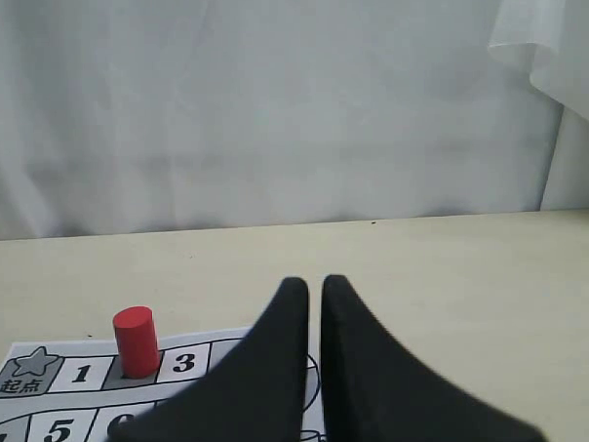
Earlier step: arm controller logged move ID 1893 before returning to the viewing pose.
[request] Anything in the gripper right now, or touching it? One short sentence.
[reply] The gripper doesn't appear to be holding anything.
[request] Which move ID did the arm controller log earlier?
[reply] Move ID 1893
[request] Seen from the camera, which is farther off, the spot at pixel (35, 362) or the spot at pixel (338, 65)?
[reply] The spot at pixel (338, 65)
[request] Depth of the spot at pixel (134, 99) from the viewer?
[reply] 0.644 metres
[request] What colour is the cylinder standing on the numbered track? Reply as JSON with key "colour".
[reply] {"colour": "red"}
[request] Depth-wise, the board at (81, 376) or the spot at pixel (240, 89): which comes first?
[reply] The board at (81, 376)
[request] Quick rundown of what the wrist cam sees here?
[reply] A pale tabletop with a numbered game board or mat at the lower left, including a star-marked start square, and a small upright cylinder standing on it. Two dark gripper fingers reach in from the bottom. A plain, pale backdrop runs along the back, with some white draped material at the upper right.
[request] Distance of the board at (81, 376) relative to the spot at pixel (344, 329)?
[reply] 0.433 metres
